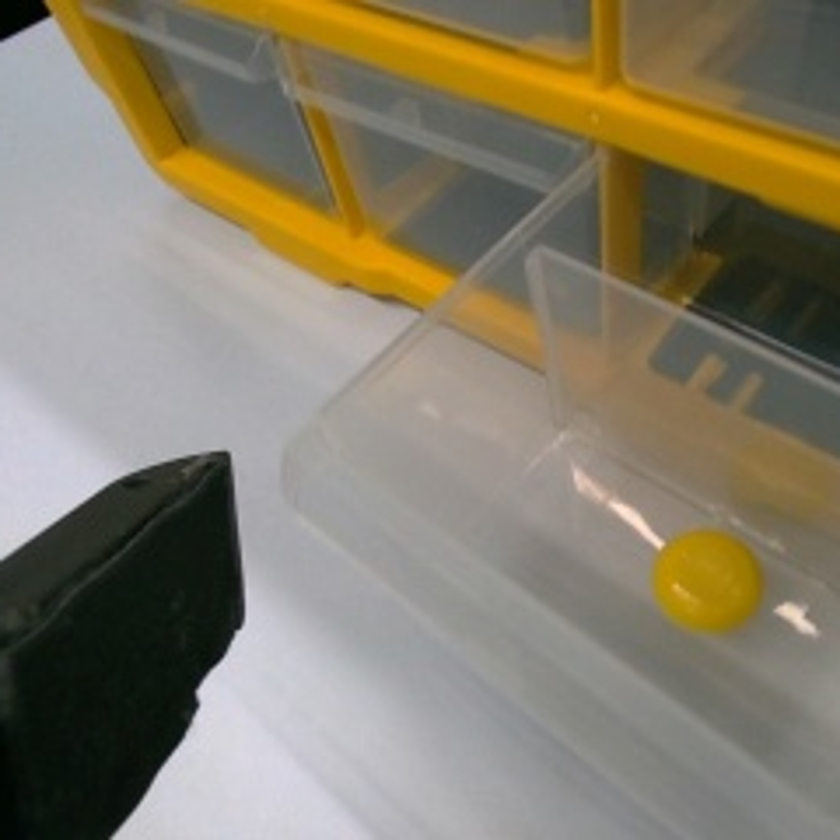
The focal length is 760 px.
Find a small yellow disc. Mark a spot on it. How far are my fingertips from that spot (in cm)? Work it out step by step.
Where the fingertips would meet: pixel (594, 464), depth ~ 11.2 cm
Small yellow disc: pixel (708, 572), depth ~ 19.9 cm
Forward = object depth - fingertip depth = 19.9 - 11.2 = 8.7 cm
Right of the fingertips ~ 3.7 cm
Down from the fingertips ~ 3.3 cm
Straight-line distance = sqrt(forward**2 + right**2 + down**2) = sqrt(8.7**2 + 3.7**2 + 3.3**2) = 10.0 cm
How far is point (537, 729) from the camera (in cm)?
20.7
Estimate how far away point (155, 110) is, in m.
0.337
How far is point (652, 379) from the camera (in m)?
0.190
